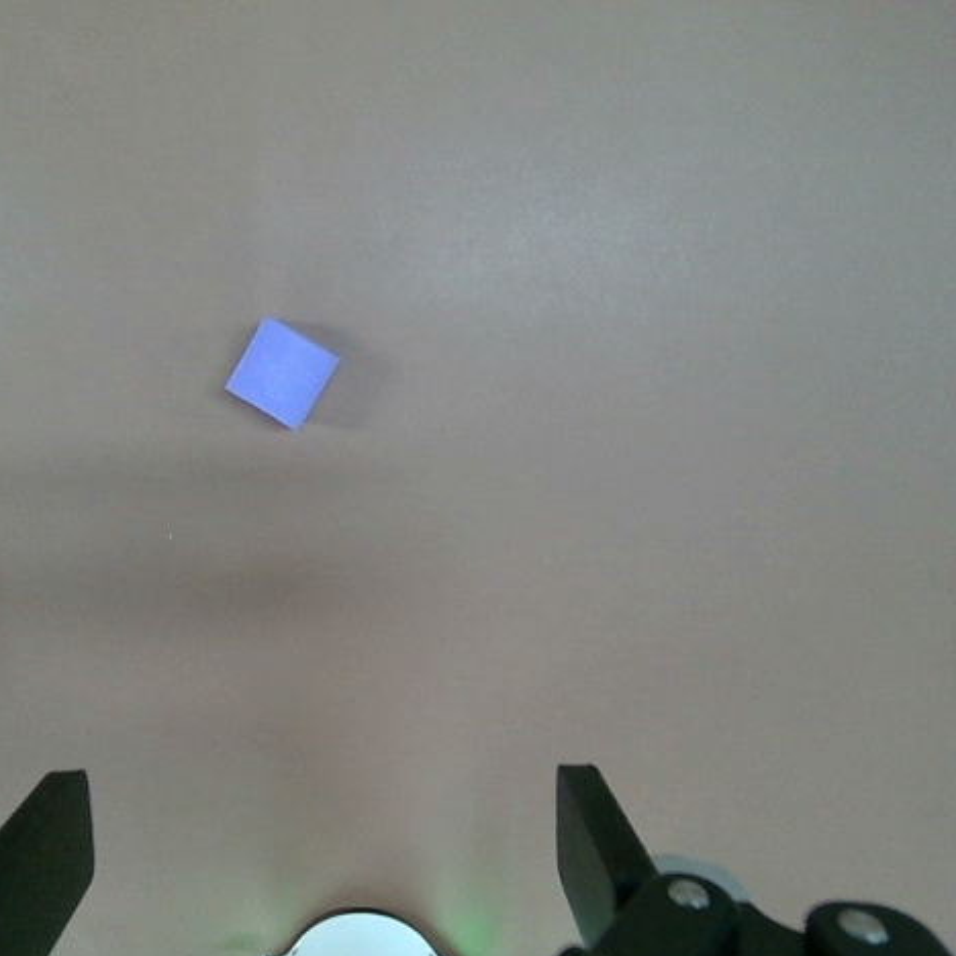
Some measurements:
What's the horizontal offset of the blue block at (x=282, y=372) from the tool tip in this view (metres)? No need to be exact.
0.05m to the left

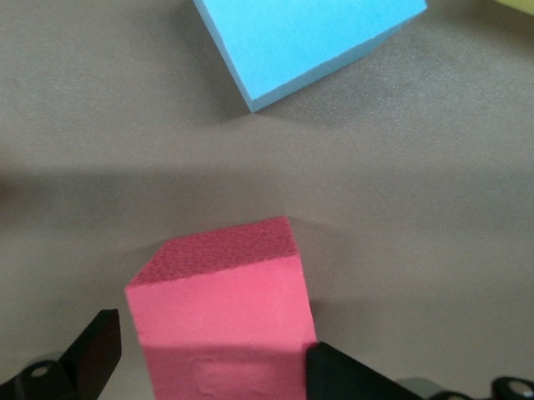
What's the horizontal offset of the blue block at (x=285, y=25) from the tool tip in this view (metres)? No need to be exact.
0.02m to the right

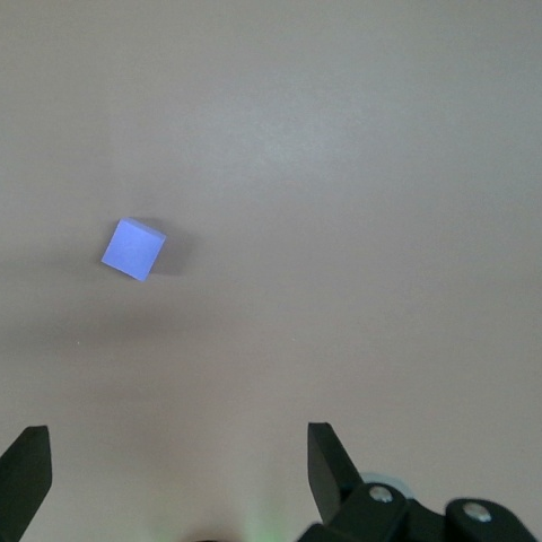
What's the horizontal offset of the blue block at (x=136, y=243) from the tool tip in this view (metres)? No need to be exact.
0.08m to the left

